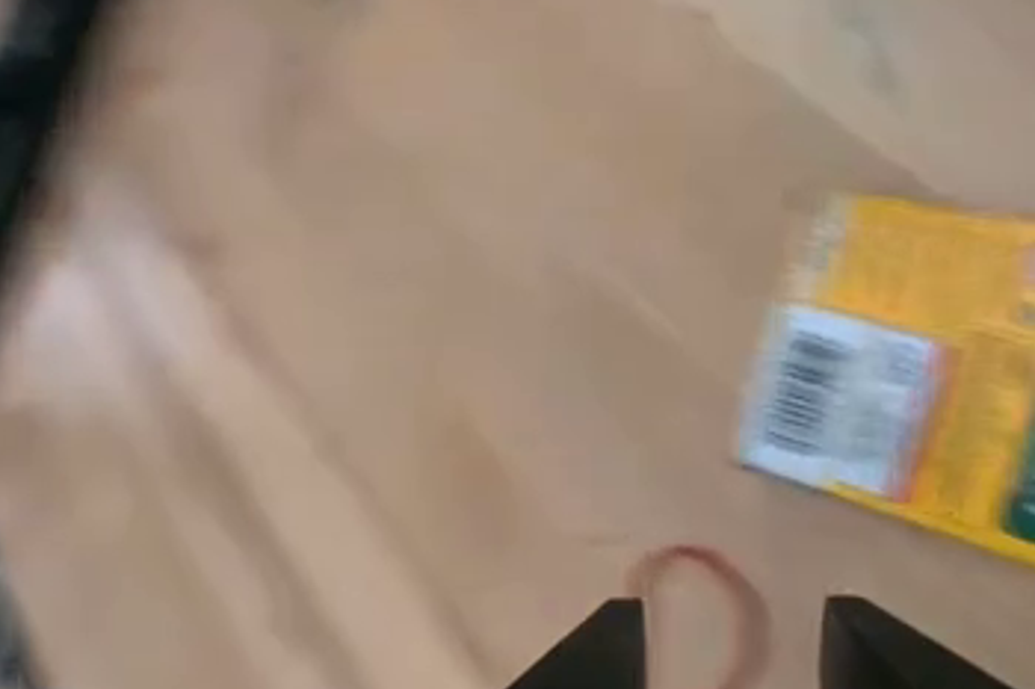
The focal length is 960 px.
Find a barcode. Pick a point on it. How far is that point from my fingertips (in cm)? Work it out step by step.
Where the fingertips would meet: pixel (731, 634), depth ~ 10.9 cm
Barcode: pixel (814, 362), depth ~ 23.1 cm
Ahead = object depth - fingertip depth = 23.1 - 10.9 = 12.2 cm
Right of the fingertips ~ 3.2 cm
Down from the fingertips ~ -4.5 cm
Distance = sqrt(ahead**2 + right**2 + down**2) = sqrt(12.2**2 + 3.2**2 + (-4.5)**2) = 13.4 cm
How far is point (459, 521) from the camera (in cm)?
31.3
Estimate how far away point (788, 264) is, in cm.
25.1
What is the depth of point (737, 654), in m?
0.253
